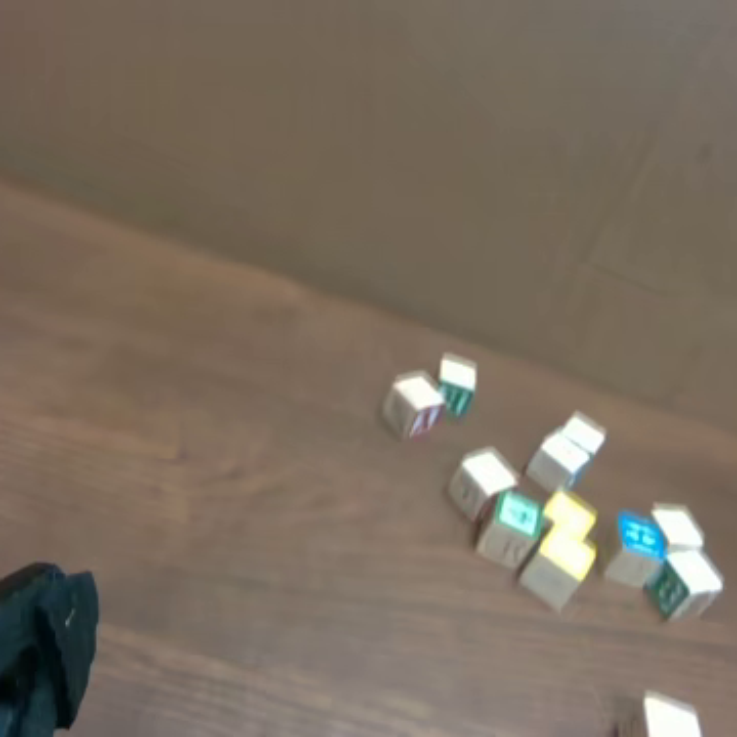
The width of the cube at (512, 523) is 3.3 cm.
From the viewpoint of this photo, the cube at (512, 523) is 40.8 cm away.
